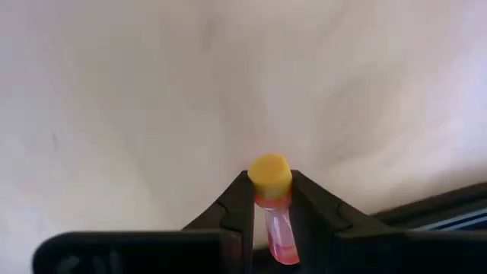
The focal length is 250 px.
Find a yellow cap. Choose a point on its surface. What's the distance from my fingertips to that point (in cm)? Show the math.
Where the fingertips would meet: at (268, 180), depth ≈ 10.9 cm
Yellow cap: at (269, 174), depth ≈ 9.5 cm
Forward = object depth - fingertip depth = 9.5 - 10.9 = -1.4 cm
Right of the fingertips ≈ -0.1 cm
Down from the fingertips ≈ -0.5 cm
Distance = √(forward² + right² + down²) = √((-1.4)² + (-0.1)² + (-0.5)²) = 1.5 cm
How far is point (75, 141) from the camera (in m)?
0.111
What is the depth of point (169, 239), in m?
0.035
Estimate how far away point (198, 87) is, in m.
0.109
